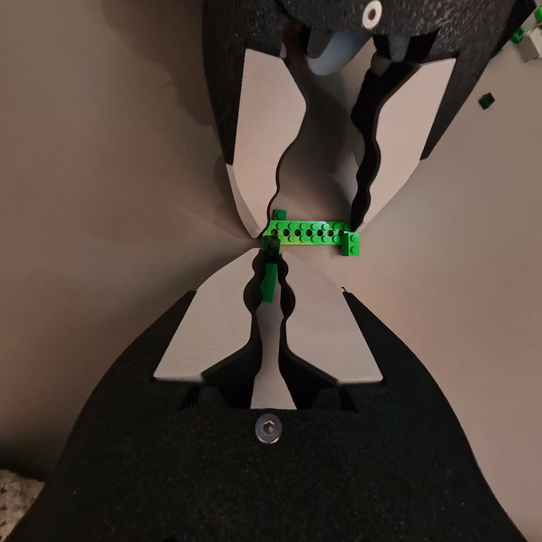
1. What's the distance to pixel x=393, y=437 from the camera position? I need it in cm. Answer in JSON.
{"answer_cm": 4.8}
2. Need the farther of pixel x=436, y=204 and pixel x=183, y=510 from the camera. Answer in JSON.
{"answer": "pixel x=436, y=204"}
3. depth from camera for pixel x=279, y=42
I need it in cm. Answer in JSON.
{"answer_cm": 7.6}
